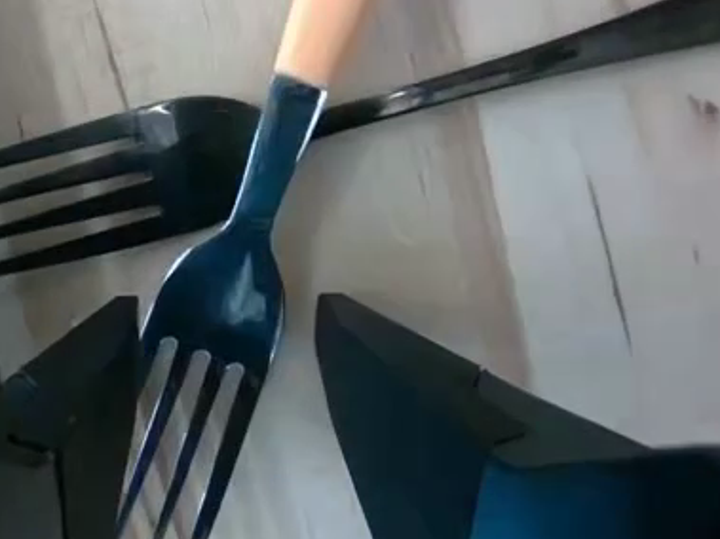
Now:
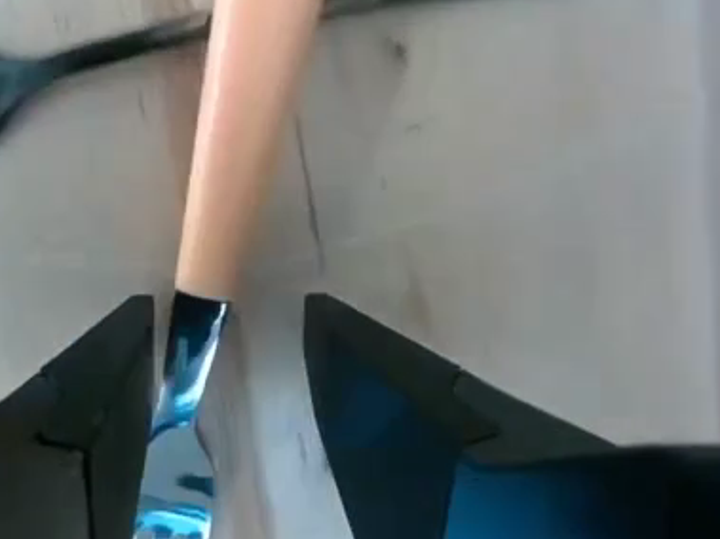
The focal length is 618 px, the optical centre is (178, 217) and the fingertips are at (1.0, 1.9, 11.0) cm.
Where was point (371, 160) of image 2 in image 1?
[685, 226]
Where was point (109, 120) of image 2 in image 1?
[379, 184]
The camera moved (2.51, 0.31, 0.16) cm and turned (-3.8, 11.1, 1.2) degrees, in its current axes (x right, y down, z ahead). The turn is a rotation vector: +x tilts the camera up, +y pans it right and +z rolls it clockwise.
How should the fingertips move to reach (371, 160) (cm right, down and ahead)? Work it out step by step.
Match in image 1: (685, 226)
Lens distortion: small
With the camera's turn undone = (685, 226) rotated by (3.8, -11.1, -1.2) degrees = (511, 178)
Parallax in x = 511 - 371 = 140 px
Pixels from centre = 511 - 178 = 333 px
Depth = (focal length * move right - pixels from centre * move ahead) / parallax = (618 * 2.51 - 333 * 0.16) / 140 = (1551.18 - 53.28) / 140 = 1497.9 / 140 = 10.7 cm
Right of the camera = (x - centre x) * depth / focal length = (371 - 178) * 10.7 / 618 = 3.3 cm
Down from the camera = (y - centre y) * depth / focal length = (160 - 217) * 10.7 / 618 = -1.0 cm
Offset = (right, down, depth) - fingertips = (3.3, -1.0, 10.7) - (1.0, 1.9, 11.0) = (2.3, -2.9, -0.3) cm
If I closed now, would that point be between the fingertips? no
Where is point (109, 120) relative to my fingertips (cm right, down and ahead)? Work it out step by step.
Match in image 1: (379, 184)
Lens distortion: small
With the camera's turn undone = (379, 184) rotated by (3.8, -11.1, -1.2) degrees = (253, 142)
Parallax in x = 253 - 109 = 144 px
Pixels from centre = 253 - 178 = 75 px
Depth = (focal length * move right - pixels from centre * move ahead) / parallax = (618 * 2.51 - 75 * 0.16) / 144 = (1551.18 - 12) / 144 = 1539.18 / 144 = 10.7 cm
Right of the camera = (x - centre x) * depth / focal length = (109 - 178) * 10.7 / 618 = -1.2 cm
Down from the camera = (y - centre y) * depth / focal length = (120 - 217) * 10.7 / 618 = -1.7 cm
Offset = (right, down, depth) - fingertips = (-1.2, -1.7, 10.7) - (1.0, 1.9, 11.0) = (-2.2, -3.6, -0.3) cm
If I closed now, would that point be between the fingertips? no
